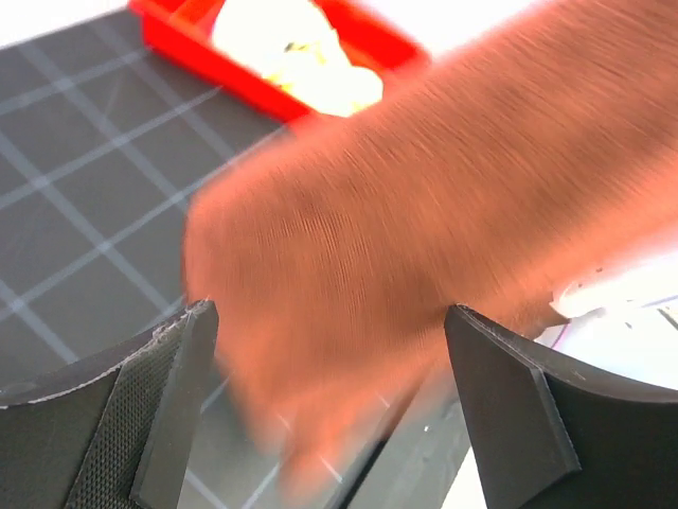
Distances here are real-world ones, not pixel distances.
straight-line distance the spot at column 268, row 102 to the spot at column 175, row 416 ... 592 mm
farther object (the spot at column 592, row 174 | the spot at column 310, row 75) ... The spot at column 310, row 75
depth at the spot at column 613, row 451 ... 60 mm
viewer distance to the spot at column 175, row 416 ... 108 mm
